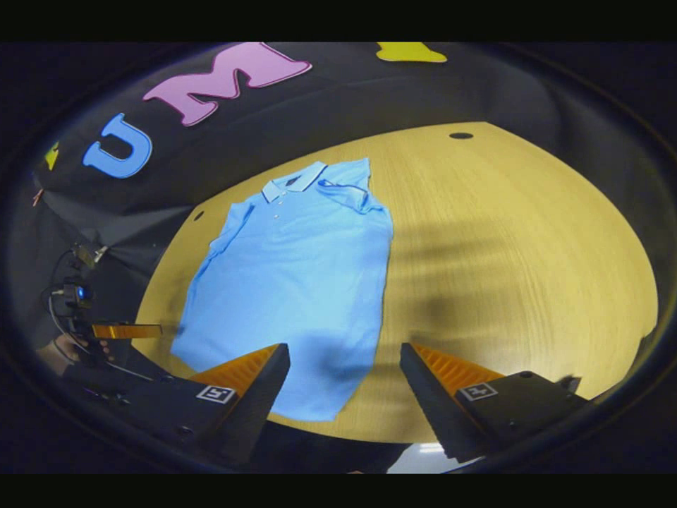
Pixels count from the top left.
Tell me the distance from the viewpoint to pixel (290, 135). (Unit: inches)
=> 19.7 inches
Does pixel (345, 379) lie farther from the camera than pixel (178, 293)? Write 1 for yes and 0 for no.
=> 0
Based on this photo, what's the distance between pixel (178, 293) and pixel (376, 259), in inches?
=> 19.5 inches
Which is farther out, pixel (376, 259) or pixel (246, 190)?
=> pixel (246, 190)
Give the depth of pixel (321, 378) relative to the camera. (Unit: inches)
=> 7.4 inches
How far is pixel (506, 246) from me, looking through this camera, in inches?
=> 7.6 inches
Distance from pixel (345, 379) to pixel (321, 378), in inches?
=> 1.1 inches
